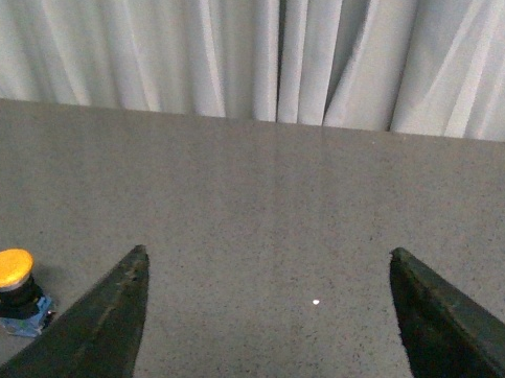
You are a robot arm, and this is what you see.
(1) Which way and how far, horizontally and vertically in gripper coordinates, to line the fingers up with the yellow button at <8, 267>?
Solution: The gripper should go 182 millimetres left and 157 millimetres down.
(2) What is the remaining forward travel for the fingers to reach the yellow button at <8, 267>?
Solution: Still 159 millimetres.
